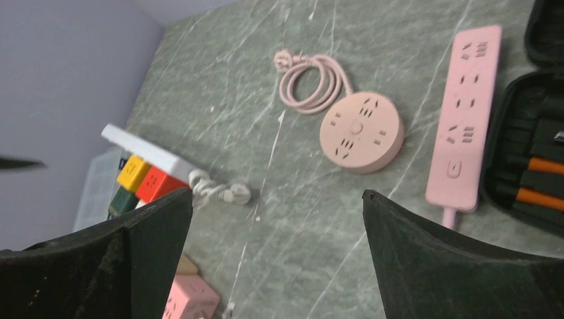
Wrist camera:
Tell me the distance from the viewpoint to the spot at (503, 135).
Answer: 10.9 inches
how much further is the spot at (84, 58) than the spot at (208, 195) from the cam
Answer: 10.7 inches
Of the spot at (411, 78) and the spot at (239, 220), which has the smaller depth?
Answer: the spot at (411, 78)
Estimate depth: the spot at (531, 153).
Answer: 10.2 inches
Camera distance of the spot at (399, 112)?
Answer: 14.3 inches
How far are the spot at (503, 135) and the spot at (411, 78) from each other?
Answer: 5.2 inches
Calculate the distance from the spot at (208, 195) to the spot at (531, 153).
Answer: 14.7 inches
